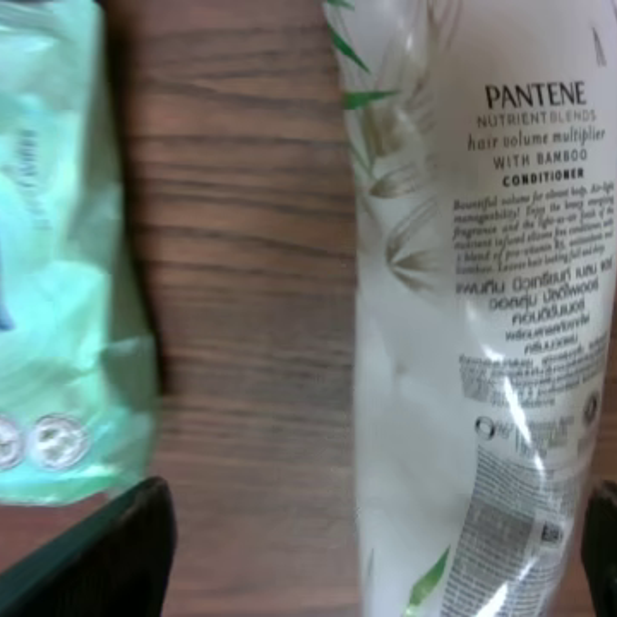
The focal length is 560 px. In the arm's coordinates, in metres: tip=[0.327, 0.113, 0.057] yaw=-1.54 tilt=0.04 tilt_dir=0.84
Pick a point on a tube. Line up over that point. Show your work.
Tube: pixel (487, 83)
Going straight down, the gripper lands at: (380, 409)
Offset right in the image ≈ 0.017 m
Offset up in the image ≈ 0.068 m
Image right, in the arm's axes = (cos(yaw), sin(yaw)) = (cos(-1.54), sin(-1.54)) = (0.031, -1.000)
Image up, in the arm's axes = (-sin(yaw), cos(yaw)) = (1.000, 0.031)
Move = offset right × image right + offset up × image up = 0.017 × (0.031, -1.000) + 0.068 × (1.000, 0.031) = (0.069, -0.015) m
New position = tip + move = (0.327, 0.113) + (0.069, -0.015) = (0.396, 0.098) m
Length of the move = √(0.069² + (-0.015)²) = 0.071 m
Lined up before the move (within 0.02 m)? 0.071 ≥ 0.02, so no
